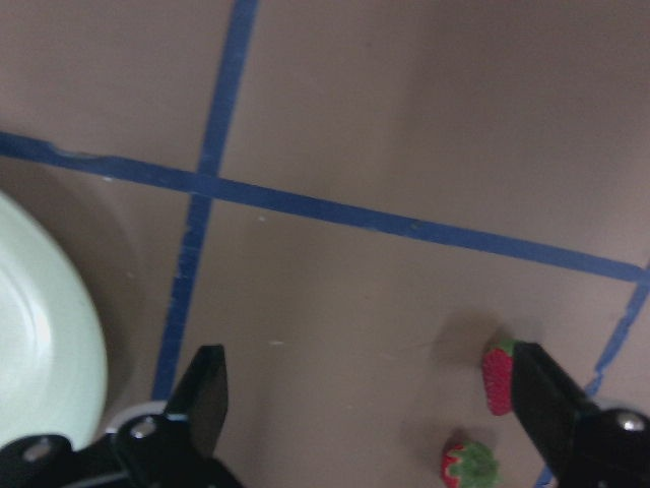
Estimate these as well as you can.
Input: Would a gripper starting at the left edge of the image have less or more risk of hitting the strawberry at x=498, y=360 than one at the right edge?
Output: Less.
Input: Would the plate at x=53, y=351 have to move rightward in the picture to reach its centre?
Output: Yes.
